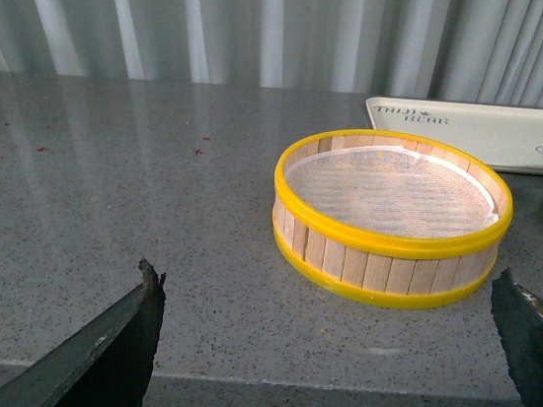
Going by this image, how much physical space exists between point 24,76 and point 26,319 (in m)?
0.740

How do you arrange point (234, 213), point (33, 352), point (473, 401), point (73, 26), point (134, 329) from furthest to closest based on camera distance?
point (73, 26) → point (234, 213) → point (33, 352) → point (473, 401) → point (134, 329)

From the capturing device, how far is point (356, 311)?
305 millimetres

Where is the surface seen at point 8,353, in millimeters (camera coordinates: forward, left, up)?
(271, 178, -102)

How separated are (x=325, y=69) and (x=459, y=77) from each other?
26.7 centimetres

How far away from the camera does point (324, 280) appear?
32.1 centimetres

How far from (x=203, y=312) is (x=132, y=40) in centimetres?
68.5

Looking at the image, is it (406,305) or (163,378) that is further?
(406,305)

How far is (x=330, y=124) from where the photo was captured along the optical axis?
0.668 m

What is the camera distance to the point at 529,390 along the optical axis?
8.3 centimetres

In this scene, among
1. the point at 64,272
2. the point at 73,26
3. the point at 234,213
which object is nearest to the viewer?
the point at 64,272

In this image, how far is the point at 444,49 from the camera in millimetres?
764

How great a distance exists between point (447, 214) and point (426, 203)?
0.024 m

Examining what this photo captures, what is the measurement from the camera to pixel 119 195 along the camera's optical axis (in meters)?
0.447

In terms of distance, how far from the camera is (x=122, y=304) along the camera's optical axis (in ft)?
0.280

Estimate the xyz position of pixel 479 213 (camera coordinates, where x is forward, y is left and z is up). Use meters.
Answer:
(0.363, -0.197, -0.009)

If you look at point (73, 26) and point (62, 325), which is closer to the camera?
point (62, 325)

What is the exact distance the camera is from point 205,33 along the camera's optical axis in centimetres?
78.0

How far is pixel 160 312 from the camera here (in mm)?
98

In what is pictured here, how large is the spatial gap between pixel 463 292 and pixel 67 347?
1.029 feet

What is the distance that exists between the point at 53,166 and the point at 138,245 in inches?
8.65

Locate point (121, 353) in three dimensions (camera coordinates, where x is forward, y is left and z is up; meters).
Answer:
(0.078, 0.029, -0.030)

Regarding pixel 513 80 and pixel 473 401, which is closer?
pixel 473 401
